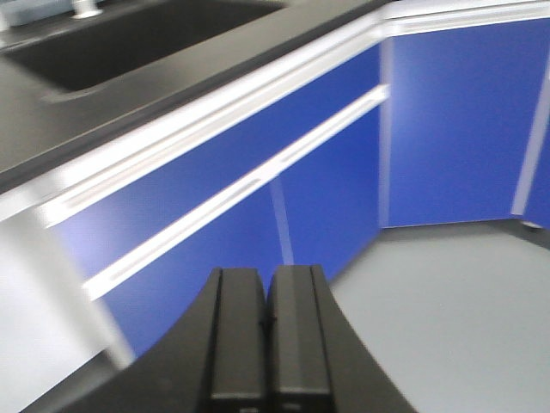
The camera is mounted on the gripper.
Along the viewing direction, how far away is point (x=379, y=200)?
roughly 1.293 metres
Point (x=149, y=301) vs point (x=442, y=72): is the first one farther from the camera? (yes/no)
no
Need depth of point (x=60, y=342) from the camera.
roughly 1.055 metres
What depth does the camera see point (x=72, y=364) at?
roughly 1.114 metres
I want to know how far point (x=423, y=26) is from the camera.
roughly 0.954 metres
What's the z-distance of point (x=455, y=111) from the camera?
roughly 1.067 metres
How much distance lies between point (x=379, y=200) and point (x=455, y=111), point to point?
roughly 0.346 metres
